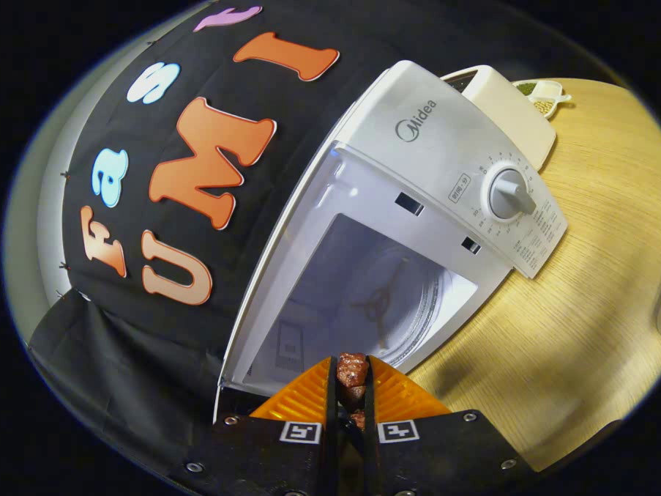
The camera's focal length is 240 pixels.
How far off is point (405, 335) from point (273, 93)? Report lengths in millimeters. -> 657 mm
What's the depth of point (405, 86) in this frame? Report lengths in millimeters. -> 95 mm
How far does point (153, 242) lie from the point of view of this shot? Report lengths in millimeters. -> 643 mm
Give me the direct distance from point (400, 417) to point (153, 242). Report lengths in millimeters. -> 852 mm
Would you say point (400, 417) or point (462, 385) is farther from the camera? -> Point (462, 385)
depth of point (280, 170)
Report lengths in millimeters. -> 583 mm
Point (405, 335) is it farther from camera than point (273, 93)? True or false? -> False
